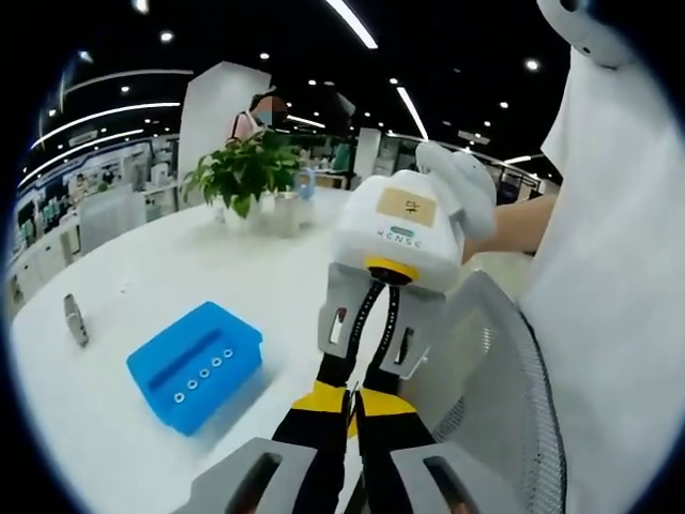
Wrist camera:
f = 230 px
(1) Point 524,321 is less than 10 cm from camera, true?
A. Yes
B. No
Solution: B. No
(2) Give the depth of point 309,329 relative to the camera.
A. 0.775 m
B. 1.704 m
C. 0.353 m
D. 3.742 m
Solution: C. 0.353 m
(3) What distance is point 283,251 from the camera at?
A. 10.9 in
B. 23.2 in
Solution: B. 23.2 in
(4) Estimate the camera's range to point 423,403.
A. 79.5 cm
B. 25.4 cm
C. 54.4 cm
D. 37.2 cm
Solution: B. 25.4 cm
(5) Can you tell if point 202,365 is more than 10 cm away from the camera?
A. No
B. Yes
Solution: B. Yes
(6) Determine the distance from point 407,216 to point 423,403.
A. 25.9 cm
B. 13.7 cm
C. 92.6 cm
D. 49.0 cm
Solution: A. 25.9 cm
